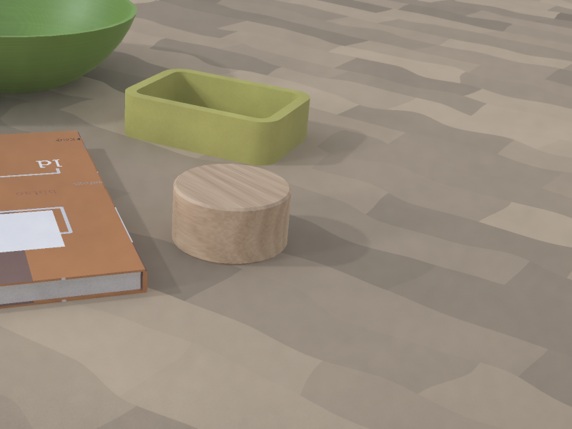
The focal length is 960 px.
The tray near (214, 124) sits 22 inches from the camera.
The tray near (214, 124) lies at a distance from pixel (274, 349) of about 8 inches.
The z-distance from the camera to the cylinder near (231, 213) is 17 inches.
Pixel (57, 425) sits 13 inches from the camera.
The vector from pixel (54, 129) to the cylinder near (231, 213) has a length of 8 inches.
